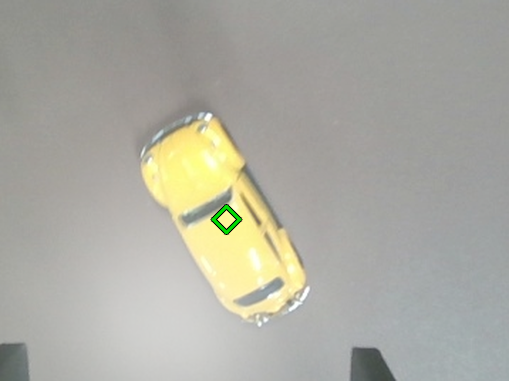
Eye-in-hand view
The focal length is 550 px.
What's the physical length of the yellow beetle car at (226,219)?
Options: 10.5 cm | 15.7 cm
10.5 cm

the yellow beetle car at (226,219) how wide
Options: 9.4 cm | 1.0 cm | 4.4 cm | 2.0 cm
4.4 cm

